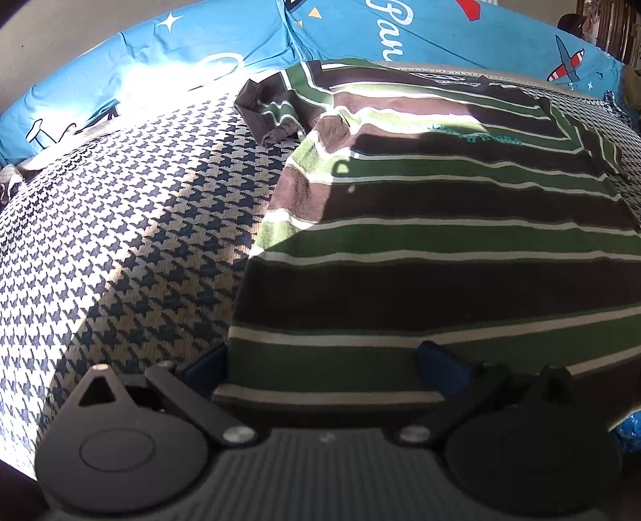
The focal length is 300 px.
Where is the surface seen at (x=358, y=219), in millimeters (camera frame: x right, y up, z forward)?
(22, 39, 207)

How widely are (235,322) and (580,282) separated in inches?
9.37

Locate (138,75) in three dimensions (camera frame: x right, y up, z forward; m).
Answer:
(-0.314, 0.335, 0.341)

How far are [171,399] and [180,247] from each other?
0.162 meters

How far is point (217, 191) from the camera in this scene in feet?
0.808

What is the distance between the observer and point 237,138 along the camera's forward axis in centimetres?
29.1

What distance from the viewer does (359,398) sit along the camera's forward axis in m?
0.136

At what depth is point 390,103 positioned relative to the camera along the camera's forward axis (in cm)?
31.0

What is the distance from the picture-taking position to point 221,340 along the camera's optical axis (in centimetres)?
16.0

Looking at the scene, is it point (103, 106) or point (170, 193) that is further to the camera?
point (103, 106)

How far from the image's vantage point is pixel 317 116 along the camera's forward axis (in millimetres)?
285

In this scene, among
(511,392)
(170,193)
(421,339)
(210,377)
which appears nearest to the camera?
(511,392)

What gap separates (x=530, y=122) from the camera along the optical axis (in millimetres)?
304

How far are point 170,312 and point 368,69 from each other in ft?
1.274

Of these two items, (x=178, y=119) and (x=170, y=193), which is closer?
(x=170, y=193)

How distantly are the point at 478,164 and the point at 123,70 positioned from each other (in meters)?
0.552

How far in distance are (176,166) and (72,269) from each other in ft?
0.497

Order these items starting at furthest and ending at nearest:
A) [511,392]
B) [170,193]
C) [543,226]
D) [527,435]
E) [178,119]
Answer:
[178,119]
[170,193]
[543,226]
[511,392]
[527,435]

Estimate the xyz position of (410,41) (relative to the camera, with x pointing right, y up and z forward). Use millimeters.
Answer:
(146, 407, 388)

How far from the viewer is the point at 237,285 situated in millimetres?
183

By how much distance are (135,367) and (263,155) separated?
218mm

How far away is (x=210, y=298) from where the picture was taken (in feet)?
0.587

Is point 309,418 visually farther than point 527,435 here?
Yes
